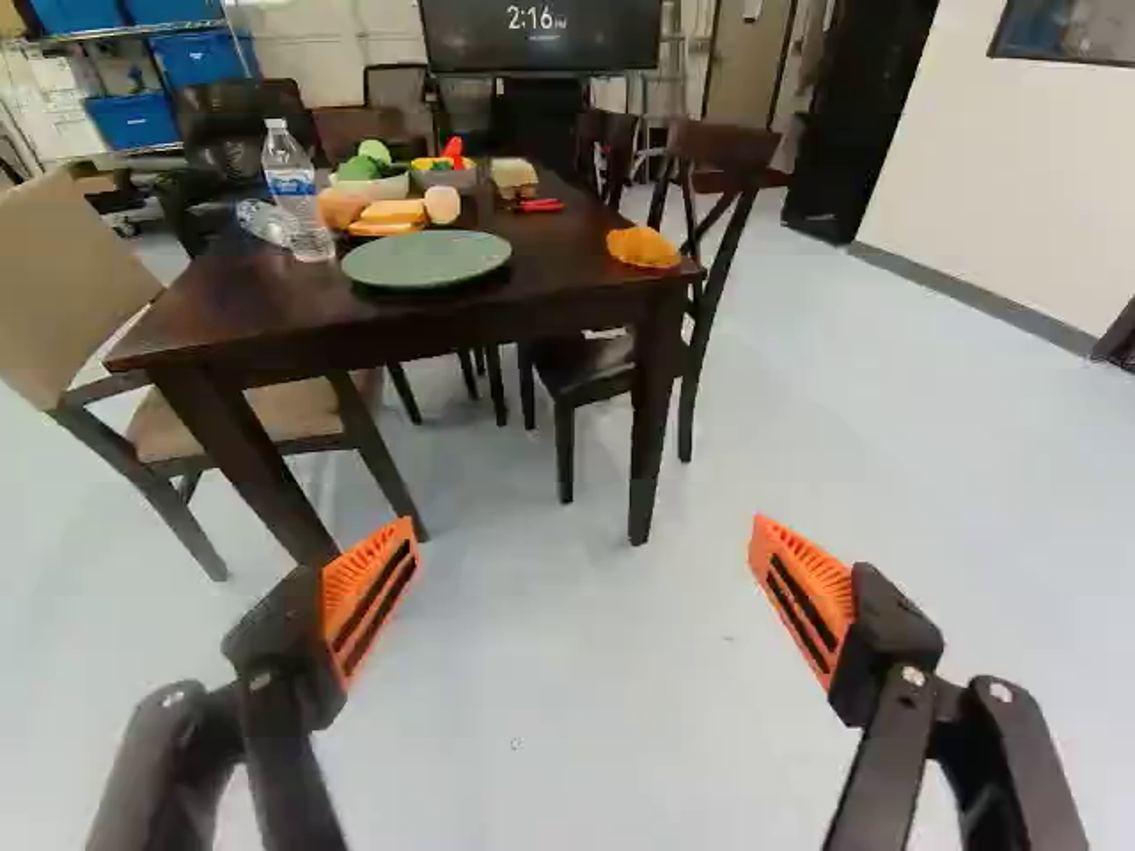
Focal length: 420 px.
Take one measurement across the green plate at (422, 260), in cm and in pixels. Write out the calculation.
Real size ≈ 23.9 cm
Edges: (343, 260), (508, 260)
Size in the image = 508 - 343 = 165 px
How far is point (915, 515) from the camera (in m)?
1.178
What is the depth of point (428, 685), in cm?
83.3
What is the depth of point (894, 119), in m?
2.434
